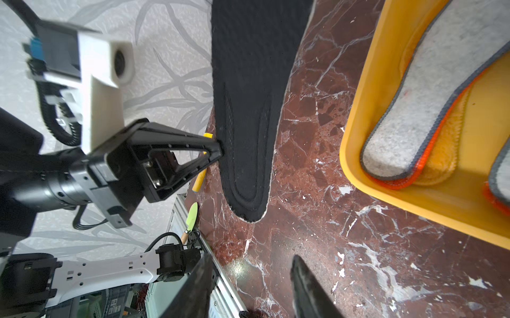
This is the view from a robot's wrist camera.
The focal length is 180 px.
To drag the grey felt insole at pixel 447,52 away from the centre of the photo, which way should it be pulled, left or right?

right

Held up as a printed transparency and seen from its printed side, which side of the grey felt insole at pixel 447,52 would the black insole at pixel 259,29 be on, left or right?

left

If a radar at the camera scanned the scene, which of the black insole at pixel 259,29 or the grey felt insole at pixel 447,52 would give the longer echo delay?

the grey felt insole

